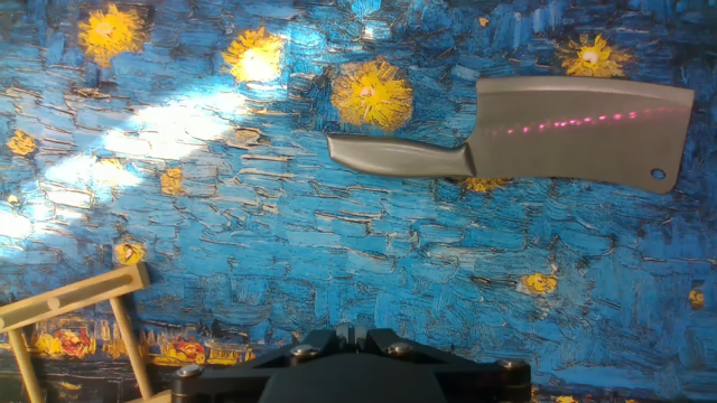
> What's the biggest dimension of the blade? Tell me briefly.
Roughly 16.5 cm.
> Check whether the blade measures more than 15 cm from side to side. Reply YES or NO.
NO
